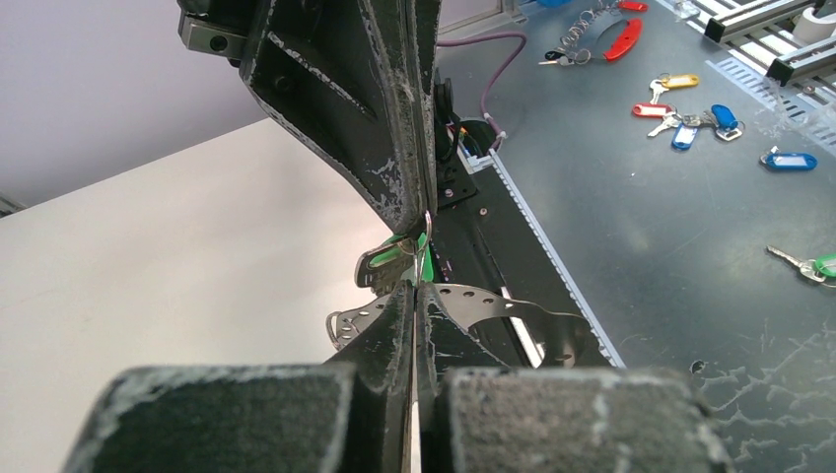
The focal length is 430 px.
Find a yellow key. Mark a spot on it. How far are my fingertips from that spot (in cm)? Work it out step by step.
Where the fingertips would meet: at (415, 288), depth ~ 14.9 cm
Yellow key: at (680, 81), depth ~ 58.8 cm
Forward = object depth - fingertip depth = 58.8 - 14.9 = 43.9 cm
Right of the fingertips ~ 36.6 cm
Down from the fingertips ~ -23.8 cm
Straight-line distance = sqrt(forward**2 + right**2 + down**2) = sqrt(43.9**2 + 36.6**2 + (-23.8)**2) = 61.9 cm
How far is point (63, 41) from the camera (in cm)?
63.6
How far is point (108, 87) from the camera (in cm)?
70.1
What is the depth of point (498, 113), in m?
0.63
